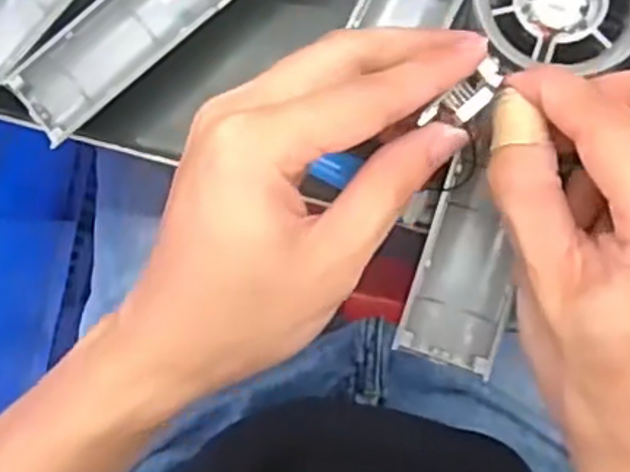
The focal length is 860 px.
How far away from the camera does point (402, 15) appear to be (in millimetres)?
319

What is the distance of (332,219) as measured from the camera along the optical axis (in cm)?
26.4

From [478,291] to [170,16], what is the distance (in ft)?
0.517

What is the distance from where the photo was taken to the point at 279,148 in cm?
24.5

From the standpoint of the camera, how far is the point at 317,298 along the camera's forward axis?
0.260 meters

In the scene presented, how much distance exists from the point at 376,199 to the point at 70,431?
0.401 feet

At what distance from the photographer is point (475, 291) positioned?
0.314 m

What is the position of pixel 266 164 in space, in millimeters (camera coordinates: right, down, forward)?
(-14, -21, 244)

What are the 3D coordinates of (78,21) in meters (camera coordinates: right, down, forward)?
(-0.092, -0.084, 0.322)

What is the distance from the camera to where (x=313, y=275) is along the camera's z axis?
0.257 metres

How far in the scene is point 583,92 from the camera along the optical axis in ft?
0.832

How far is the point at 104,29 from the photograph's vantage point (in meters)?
0.329

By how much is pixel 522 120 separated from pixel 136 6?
0.517 feet

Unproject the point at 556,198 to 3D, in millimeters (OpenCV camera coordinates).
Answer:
(72, -13, 264)

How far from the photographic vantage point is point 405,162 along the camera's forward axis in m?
0.271
